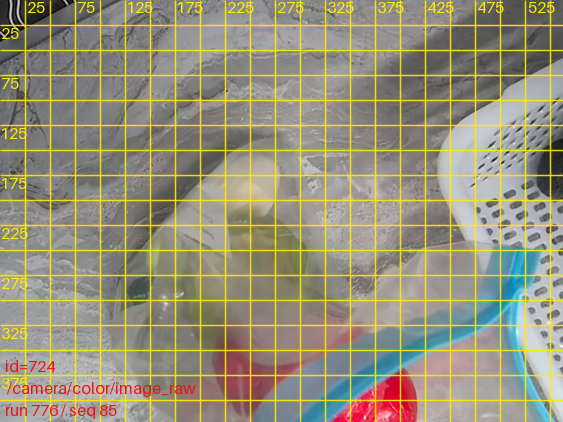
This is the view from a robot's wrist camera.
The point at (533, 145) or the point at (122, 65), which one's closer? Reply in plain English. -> The closer one is the point at (533, 145).
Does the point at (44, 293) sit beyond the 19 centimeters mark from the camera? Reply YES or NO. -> YES.
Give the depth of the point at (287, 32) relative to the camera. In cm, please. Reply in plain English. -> It's 42.4 centimeters away.
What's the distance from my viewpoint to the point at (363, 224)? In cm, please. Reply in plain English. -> About 38.4 centimeters from the camera.
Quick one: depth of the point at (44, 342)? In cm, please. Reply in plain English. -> Somewhere near 37.8 centimeters.
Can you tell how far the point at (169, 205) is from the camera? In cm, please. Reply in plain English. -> Roughly 39.8 centimeters from the viewpoint.
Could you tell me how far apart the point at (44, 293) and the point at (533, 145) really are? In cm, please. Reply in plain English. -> Approximately 42.5 centimeters.
